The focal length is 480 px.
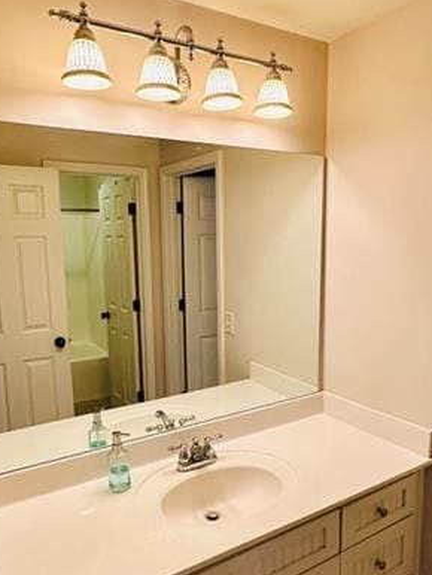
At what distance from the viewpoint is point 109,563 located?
112 cm

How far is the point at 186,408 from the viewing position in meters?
1.78

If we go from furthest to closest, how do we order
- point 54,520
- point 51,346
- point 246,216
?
point 246,216
point 51,346
point 54,520

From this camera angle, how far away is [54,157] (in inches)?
58.9

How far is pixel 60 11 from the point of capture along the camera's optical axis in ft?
4.44

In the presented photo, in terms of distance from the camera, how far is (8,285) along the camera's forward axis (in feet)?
4.76

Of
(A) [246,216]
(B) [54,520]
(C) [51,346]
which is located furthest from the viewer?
(A) [246,216]

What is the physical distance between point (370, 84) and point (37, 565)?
1.85 m

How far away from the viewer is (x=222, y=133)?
169 cm

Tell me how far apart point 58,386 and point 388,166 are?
1.38 metres

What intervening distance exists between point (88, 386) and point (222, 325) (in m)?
0.58

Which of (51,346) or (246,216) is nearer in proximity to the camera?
(51,346)

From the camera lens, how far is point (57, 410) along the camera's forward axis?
61.6 inches

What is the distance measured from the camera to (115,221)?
164 centimetres

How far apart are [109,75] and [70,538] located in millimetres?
1296

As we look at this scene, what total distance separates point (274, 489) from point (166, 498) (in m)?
0.36

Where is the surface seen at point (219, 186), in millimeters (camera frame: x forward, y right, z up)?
(1833, 14, 379)

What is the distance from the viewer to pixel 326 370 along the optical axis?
2035mm

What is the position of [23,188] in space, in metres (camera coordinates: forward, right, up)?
(1.46, -0.59, 0.30)

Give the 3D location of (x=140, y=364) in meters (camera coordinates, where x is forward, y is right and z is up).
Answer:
(1.73, -0.28, -0.28)

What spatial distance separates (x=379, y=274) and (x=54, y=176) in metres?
1.19

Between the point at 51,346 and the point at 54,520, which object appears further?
the point at 51,346

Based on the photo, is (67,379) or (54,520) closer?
(54,520)
